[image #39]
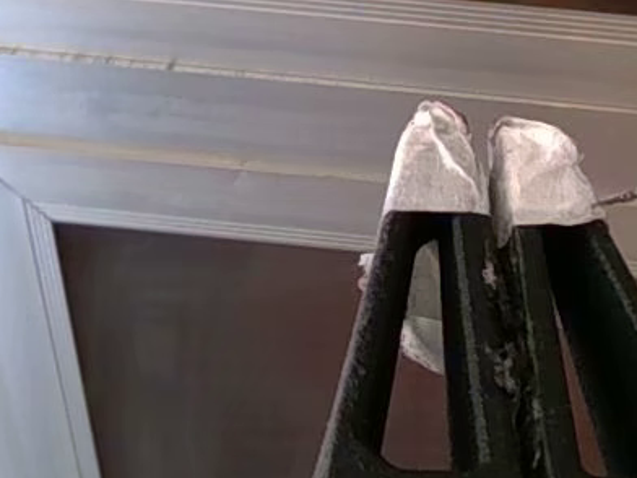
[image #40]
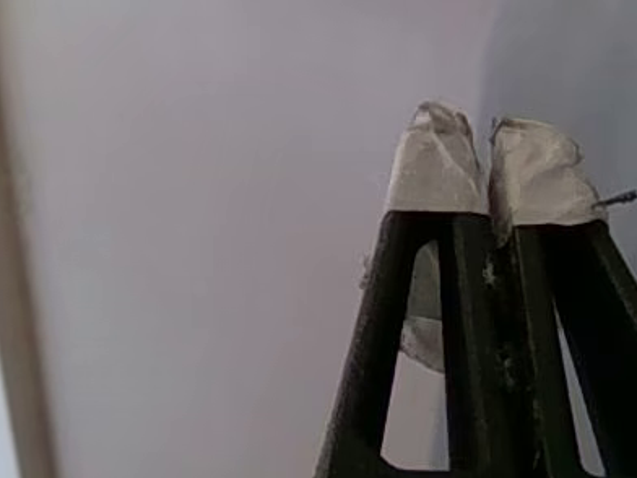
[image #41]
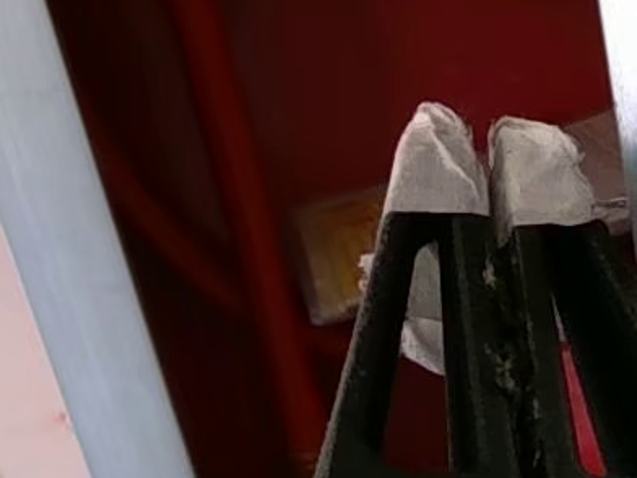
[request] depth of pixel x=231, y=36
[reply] about 507 mm
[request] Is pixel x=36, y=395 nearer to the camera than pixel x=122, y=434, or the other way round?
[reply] pixel x=122, y=434
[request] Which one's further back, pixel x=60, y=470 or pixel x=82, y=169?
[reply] pixel x=60, y=470
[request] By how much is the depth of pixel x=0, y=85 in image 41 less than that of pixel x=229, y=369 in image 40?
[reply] 378 mm
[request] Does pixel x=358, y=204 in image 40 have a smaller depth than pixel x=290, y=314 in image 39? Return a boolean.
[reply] false
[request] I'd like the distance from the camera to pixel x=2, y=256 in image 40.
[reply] about 929 mm
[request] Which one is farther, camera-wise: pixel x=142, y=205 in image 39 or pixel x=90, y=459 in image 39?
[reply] pixel x=90, y=459 in image 39
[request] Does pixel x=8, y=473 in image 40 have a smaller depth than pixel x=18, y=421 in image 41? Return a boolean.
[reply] false
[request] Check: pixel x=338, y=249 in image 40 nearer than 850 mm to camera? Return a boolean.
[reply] true
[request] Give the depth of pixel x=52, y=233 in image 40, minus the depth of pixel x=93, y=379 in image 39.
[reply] 370 mm
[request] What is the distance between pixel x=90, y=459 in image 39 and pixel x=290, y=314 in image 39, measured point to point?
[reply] about 144 mm
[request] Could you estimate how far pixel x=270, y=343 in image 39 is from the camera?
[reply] about 443 mm
